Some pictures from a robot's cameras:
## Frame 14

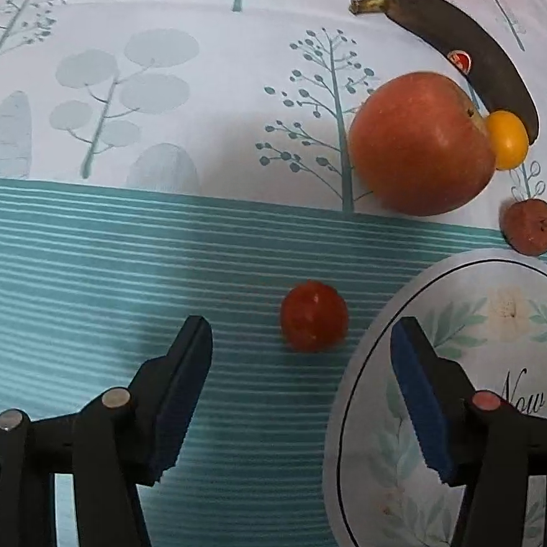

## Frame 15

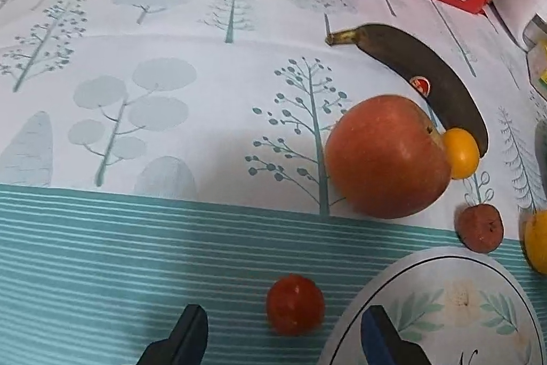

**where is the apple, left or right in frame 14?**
right

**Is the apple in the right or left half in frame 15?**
right

